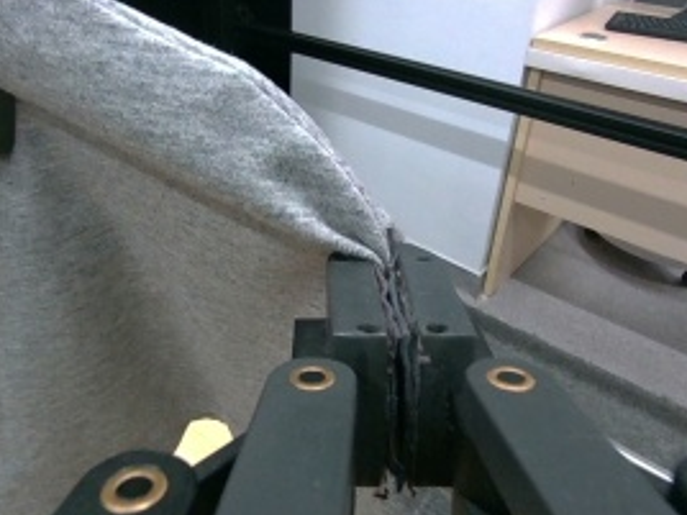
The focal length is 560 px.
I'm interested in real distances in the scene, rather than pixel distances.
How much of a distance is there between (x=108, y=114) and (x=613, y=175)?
4.441 feet

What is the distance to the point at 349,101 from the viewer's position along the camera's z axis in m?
1.634

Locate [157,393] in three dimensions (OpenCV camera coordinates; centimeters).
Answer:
(-6.1, 4.4, 18.1)

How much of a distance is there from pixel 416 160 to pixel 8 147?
4.839ft

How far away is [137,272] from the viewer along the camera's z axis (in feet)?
0.526

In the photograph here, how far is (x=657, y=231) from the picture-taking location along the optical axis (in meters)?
1.270

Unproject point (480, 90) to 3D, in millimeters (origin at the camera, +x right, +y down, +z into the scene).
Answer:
(252, -308, 1028)

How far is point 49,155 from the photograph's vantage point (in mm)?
147

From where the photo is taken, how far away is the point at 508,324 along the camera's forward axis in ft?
5.028

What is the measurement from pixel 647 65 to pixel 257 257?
4.083 feet

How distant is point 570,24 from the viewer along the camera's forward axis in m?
1.339

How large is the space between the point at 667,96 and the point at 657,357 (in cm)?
68.8

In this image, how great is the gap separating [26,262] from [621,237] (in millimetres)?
1386

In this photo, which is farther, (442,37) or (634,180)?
(442,37)

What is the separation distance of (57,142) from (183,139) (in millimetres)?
61

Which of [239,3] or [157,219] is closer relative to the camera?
[157,219]

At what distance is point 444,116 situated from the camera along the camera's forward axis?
1452mm

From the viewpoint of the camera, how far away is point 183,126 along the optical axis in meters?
0.103

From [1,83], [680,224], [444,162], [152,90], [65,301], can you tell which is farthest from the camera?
[444,162]

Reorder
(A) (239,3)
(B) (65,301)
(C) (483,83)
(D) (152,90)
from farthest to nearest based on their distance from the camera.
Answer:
1. (A) (239,3)
2. (C) (483,83)
3. (B) (65,301)
4. (D) (152,90)

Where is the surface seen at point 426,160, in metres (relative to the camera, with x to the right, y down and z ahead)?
(0.230, -0.271, 1.549)

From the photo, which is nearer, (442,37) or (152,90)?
(152,90)

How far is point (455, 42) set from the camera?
1.344 m
